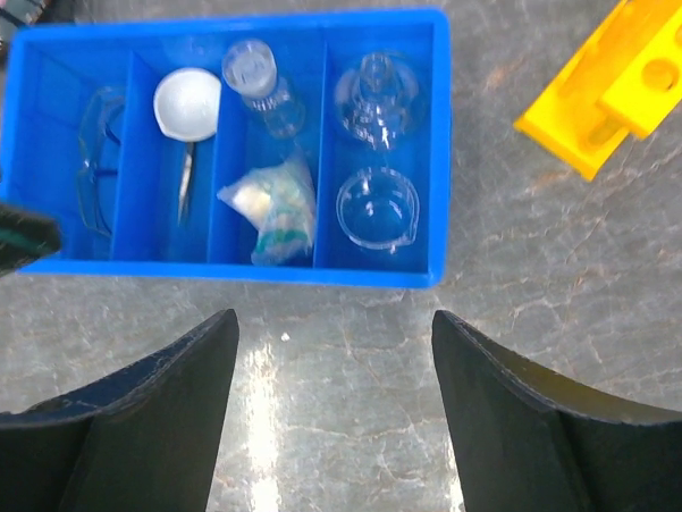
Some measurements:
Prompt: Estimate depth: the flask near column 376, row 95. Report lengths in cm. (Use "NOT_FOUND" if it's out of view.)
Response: 32.4 centimeters

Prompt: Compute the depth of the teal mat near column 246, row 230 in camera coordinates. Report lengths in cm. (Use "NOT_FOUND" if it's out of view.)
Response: NOT_FOUND

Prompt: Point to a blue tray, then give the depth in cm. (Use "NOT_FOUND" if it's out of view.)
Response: column 228, row 273, 30.9 centimeters

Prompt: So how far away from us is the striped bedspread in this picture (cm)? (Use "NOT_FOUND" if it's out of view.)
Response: NOT_FOUND

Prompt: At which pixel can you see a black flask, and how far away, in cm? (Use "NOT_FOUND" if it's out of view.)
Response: NOT_FOUND

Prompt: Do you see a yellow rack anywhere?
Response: yes

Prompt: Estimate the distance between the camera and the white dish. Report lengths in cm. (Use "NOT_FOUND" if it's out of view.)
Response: 39.4 centimeters

